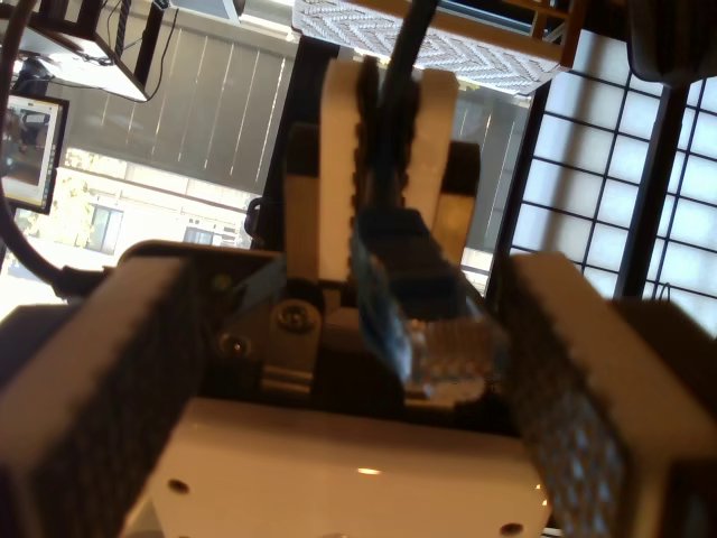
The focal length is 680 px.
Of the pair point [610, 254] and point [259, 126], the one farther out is point [259, 126].
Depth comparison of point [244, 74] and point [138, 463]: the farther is point [244, 74].
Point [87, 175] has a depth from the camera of 2.79 m.
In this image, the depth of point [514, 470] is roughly 0.11 m.
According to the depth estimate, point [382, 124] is 0.13 m from the camera.
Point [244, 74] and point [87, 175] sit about 0.76 m from each other.
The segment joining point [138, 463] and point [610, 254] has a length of 2.36 m.
